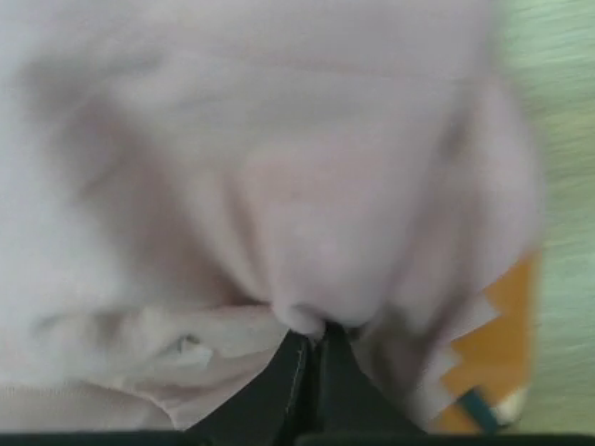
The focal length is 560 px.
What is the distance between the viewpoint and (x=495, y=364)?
0.466 feet

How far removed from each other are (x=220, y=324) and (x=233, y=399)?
2.49 inches

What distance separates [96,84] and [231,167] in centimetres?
4.1

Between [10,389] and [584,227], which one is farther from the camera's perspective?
[10,389]

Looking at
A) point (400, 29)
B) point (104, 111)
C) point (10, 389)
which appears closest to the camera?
point (400, 29)

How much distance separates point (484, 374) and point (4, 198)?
0.467ft

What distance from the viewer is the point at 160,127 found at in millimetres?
151

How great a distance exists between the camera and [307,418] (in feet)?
0.297

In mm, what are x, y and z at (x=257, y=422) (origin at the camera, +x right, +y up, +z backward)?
(-6, -30, -83)

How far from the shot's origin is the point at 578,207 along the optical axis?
13.4 centimetres

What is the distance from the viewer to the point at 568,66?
0.128 m

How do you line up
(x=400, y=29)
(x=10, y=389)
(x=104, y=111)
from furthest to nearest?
(x=10, y=389)
(x=104, y=111)
(x=400, y=29)

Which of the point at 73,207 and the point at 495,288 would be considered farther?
the point at 73,207

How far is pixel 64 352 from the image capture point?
173mm

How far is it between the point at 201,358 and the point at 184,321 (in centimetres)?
1.3

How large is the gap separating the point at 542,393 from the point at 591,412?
1.4 centimetres

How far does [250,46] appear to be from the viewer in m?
0.140

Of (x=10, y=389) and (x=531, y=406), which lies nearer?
(x=531, y=406)

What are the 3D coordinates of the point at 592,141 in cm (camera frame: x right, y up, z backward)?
(7.1, 2.0, -13.0)

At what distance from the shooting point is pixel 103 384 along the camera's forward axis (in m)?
0.174

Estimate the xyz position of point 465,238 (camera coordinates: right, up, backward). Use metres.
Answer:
(0.043, -0.004, -0.141)

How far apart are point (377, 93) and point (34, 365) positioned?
13.4cm

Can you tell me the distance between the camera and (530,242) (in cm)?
13.6
